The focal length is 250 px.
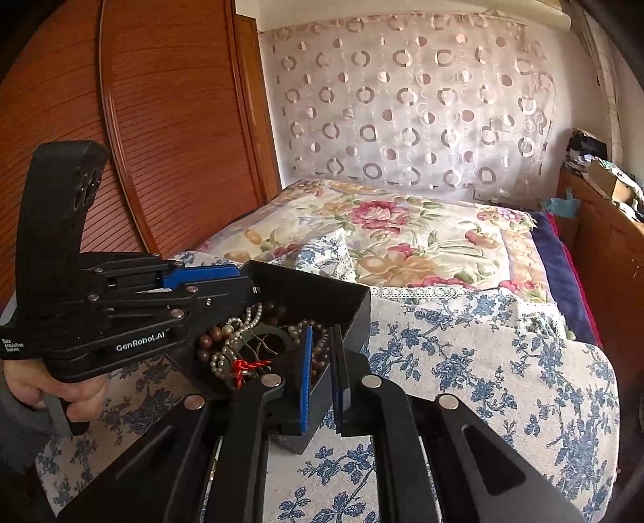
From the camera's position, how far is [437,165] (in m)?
1.641

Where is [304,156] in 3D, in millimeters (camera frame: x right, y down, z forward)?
(-153, -1043, 2071)

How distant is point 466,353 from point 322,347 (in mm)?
128

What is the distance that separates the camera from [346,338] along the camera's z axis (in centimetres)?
15.9

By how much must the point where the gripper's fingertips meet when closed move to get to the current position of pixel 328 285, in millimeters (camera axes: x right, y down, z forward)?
(5, -25, 75)

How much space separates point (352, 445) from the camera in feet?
0.467

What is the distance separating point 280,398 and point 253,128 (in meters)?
1.374

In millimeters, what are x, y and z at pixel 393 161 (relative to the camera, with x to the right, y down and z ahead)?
(574, -880, 1780)

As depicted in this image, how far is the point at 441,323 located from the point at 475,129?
185.0 centimetres

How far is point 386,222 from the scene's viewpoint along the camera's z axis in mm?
1001

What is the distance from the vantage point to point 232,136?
3.426 ft

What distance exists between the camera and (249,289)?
0.173 meters

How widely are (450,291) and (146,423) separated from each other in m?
0.676

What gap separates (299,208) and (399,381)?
106.0cm

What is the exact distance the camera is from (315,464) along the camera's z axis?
133 millimetres

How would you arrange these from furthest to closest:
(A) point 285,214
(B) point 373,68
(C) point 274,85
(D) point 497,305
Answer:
(C) point 274,85 → (B) point 373,68 → (A) point 285,214 → (D) point 497,305

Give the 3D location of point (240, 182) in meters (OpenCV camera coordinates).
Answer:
(-0.418, -0.462, 1.175)

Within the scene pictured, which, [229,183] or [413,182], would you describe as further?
[413,182]

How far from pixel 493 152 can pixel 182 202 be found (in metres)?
2.000

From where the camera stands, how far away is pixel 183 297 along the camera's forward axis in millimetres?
120

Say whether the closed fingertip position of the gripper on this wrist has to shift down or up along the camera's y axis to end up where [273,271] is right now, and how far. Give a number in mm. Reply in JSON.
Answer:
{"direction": "up", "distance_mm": 36}

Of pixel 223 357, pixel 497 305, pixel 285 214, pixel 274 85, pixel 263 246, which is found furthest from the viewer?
pixel 274 85

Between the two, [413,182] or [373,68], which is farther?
[413,182]

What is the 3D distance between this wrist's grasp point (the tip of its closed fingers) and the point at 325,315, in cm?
9.0

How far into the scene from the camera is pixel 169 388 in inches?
7.50

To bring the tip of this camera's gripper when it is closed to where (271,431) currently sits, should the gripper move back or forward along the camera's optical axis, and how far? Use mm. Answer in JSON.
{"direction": "back", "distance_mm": 63}
